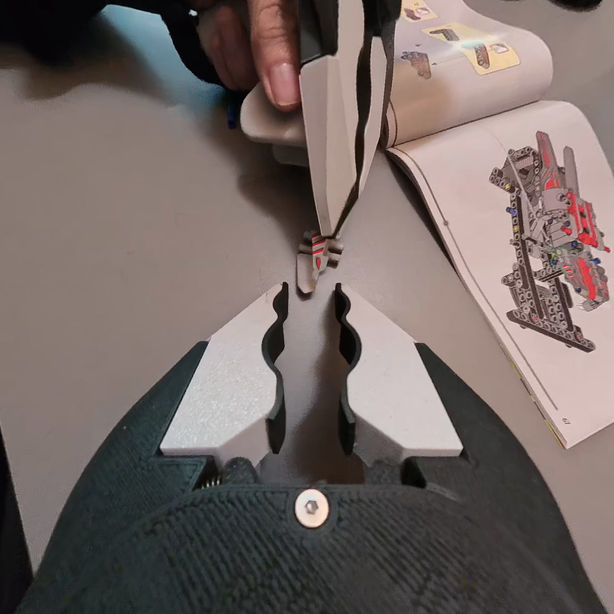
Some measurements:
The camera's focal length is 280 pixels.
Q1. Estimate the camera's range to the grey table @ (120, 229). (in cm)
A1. 16.3 centimetres

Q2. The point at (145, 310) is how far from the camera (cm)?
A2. 15.0 centimetres

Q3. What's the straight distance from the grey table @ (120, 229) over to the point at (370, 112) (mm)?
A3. 146 millimetres

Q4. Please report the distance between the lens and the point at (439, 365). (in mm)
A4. 84 millimetres

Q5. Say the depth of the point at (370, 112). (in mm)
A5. 136 millimetres

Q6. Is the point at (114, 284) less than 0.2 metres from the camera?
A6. yes

